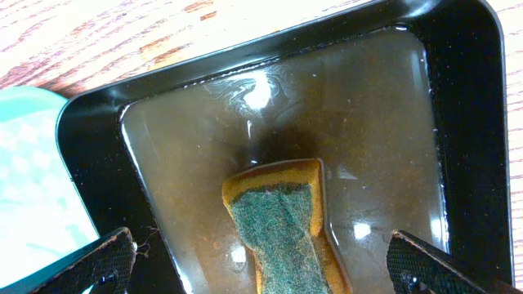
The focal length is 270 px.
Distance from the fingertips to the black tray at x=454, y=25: 113mm.
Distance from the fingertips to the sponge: 32mm.
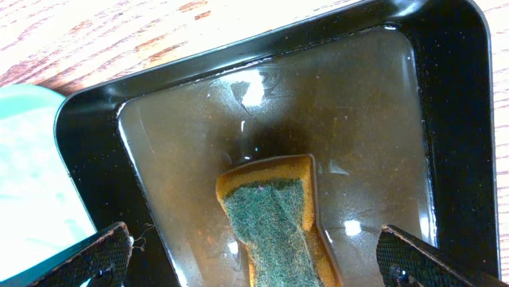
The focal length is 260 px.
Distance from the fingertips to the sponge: 34mm.
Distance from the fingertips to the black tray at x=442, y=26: 114mm.
